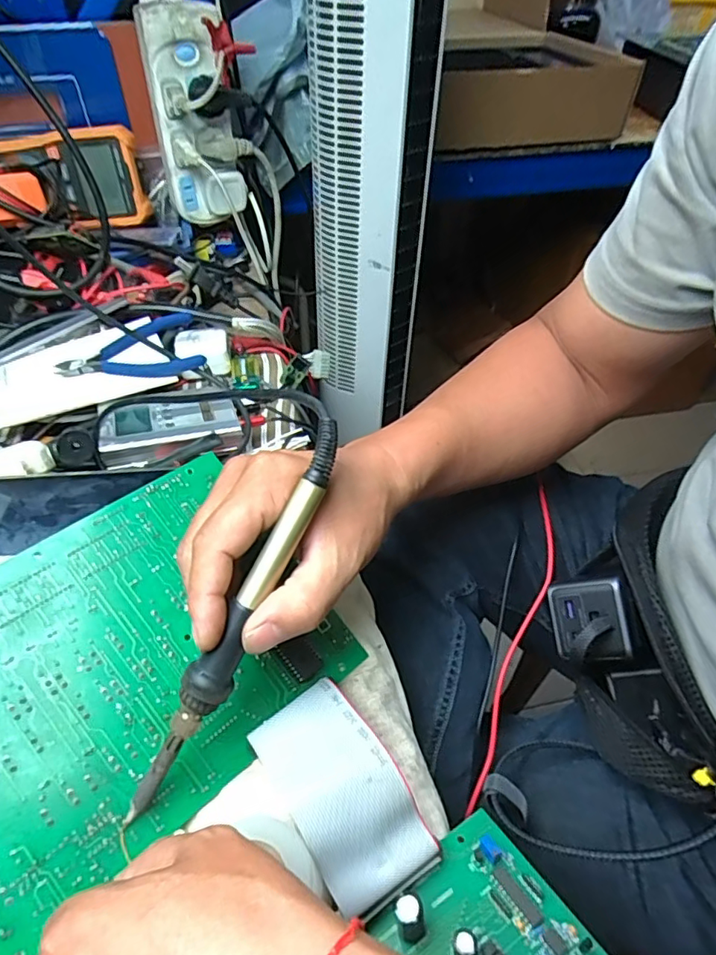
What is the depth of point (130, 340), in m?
0.454
